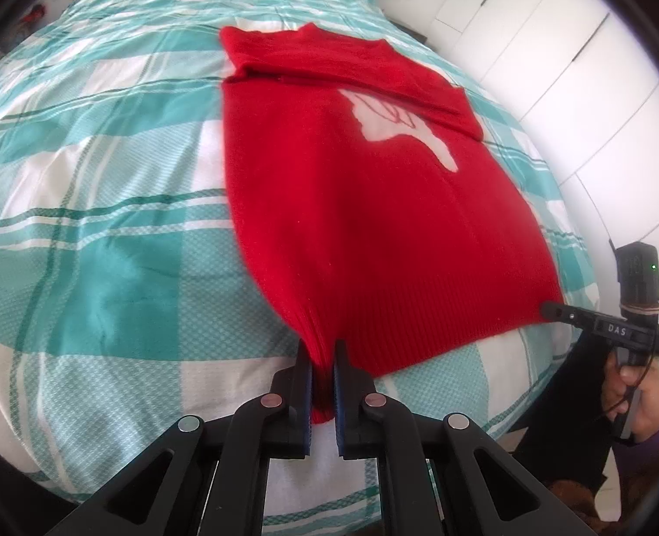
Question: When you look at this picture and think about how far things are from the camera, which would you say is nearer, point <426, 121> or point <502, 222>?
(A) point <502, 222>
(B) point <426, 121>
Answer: A

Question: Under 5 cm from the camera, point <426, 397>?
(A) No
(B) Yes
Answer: A

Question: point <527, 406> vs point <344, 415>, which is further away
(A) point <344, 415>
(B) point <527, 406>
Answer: B

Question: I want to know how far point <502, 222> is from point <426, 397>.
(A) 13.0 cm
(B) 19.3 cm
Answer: B

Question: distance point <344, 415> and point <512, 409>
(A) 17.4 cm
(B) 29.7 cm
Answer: A

